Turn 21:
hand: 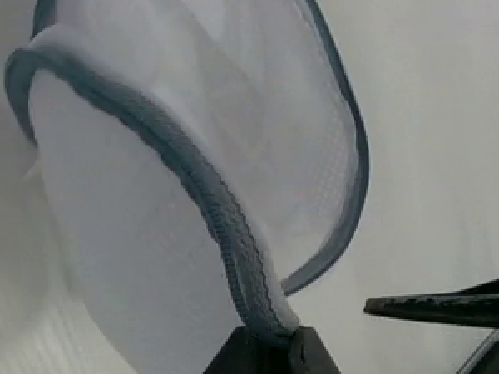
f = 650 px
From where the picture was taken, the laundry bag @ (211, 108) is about 13 inches away.
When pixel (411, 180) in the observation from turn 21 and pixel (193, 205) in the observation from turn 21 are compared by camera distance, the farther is pixel (411, 180) in the observation from turn 21.
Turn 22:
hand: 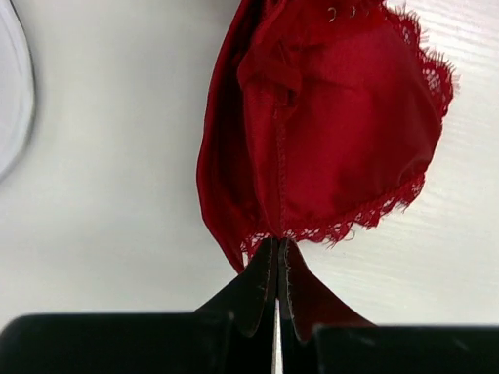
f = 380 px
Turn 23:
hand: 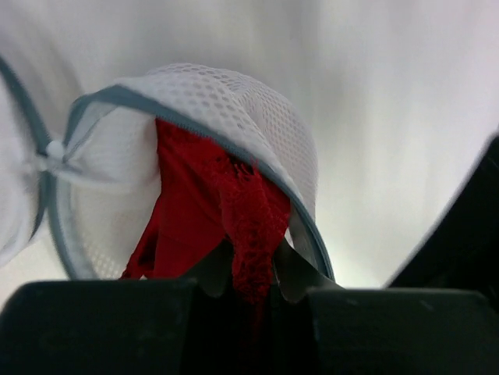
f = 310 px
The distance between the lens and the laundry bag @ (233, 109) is 5 inches.
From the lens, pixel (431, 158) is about 13 inches away.
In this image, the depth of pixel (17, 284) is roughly 8 inches.
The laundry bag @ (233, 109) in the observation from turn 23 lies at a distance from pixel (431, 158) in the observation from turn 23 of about 12 inches.
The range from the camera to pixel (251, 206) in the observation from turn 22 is 8 inches.
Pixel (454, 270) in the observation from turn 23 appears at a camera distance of 4 inches.
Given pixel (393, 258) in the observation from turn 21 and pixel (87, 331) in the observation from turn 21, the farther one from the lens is pixel (393, 258) in the observation from turn 21.
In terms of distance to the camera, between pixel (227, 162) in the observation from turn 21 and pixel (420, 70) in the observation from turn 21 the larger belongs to pixel (420, 70) in the observation from turn 21.
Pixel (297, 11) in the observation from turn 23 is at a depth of 8 inches.
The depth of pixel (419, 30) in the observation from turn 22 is 8 inches.
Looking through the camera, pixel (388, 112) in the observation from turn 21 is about 18 inches away.
